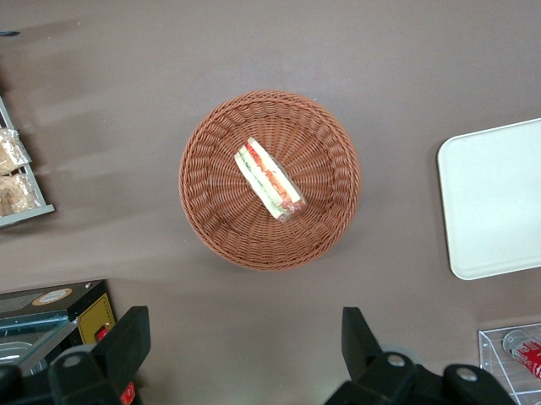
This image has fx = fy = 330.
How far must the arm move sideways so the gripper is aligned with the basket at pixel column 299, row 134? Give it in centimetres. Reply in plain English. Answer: Estimate: 6.0 centimetres to the right.
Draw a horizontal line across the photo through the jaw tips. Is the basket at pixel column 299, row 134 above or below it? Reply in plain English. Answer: In the photo, the basket at pixel column 299, row 134 is above the jaw tips.
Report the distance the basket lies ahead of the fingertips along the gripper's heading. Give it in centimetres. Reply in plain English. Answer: Approx. 41.1 centimetres.
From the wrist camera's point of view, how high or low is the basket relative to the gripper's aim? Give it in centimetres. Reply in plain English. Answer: It's 10.8 centimetres up.
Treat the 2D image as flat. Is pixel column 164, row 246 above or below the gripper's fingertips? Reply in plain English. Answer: In the 2D image, pixel column 164, row 246 is above the gripper's fingertips.
